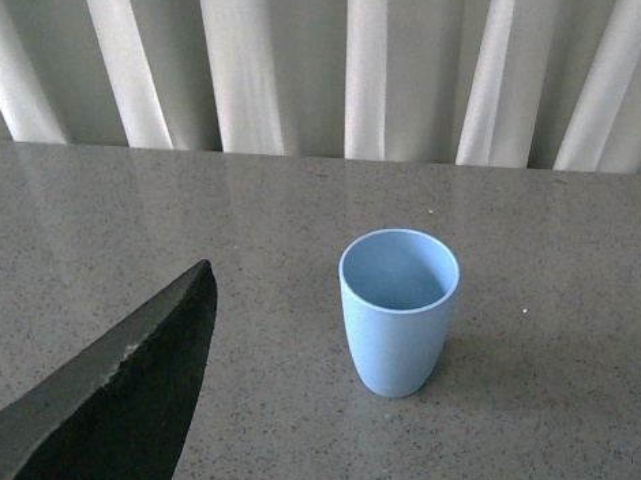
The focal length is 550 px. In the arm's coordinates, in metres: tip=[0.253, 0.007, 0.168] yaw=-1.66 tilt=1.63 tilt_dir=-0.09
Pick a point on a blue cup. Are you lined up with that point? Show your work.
Blue cup: pixel (397, 312)
Spot straight below the gripper: below the image
Gap right in the image ≈ 0.003 m
Gap up in the image ≈ 0.168 m
Image right, in the arm's axes = (cos(yaw), sin(yaw)) = (cos(-1.66), sin(-1.66)) = (-0.089, -0.996)
Image up, in the arm's axes = (-sin(yaw), cos(yaw)) = (0.996, -0.089)
Move = gap right · image right + gap up · image up = 0.003 · (-0.089, -0.996) + 0.168 · (0.996, -0.089) = (0.167, -0.018) m
Goal = tip + move = (0.253, 0.007) + (0.167, -0.018) = (0.420, -0.011) m
Length of the move = √(0.167² + (-0.018)²) = 0.168 m
Lined up (within 0.02 m)? 0.168 ≥ 0.02, so no
